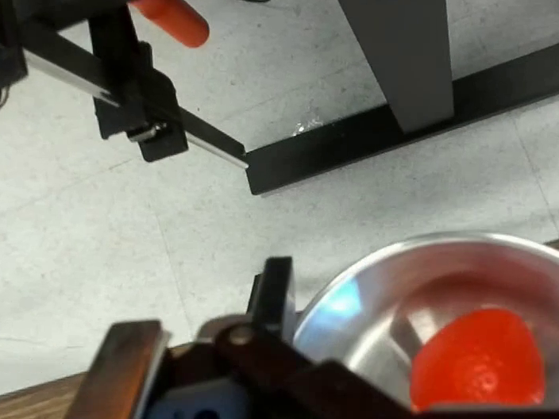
camera to the spot at pixel [40, 315] distance pls
I need it in cm. Round it. Number only. Answer: 113
I'm trying to figure out if the spot at pixel [67, 221] or the spot at pixel [206, 35] is closer to the camera. Which? Answer: spot at pixel [206, 35]
how far away is the spot at pixel [394, 40] from the camera in this shot
I need it in cm. Round it. Number only. Answer: 51
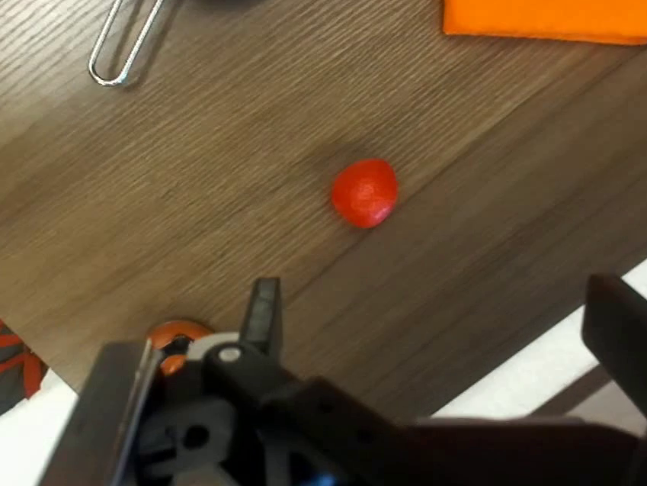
camera to the spot at pixel [521, 197] distance pls
I need it in cm. Round it. Number only. Answer: 41
I'm trying to figure out if the spot at pixel [217, 191] or the spot at pixel [11, 351] is closer to the camera. Which? Answer: spot at pixel [217, 191]
how far away is the spot at pixel [249, 76] from the camera in this shot
I need it in cm. Round it. Number only. Answer: 36
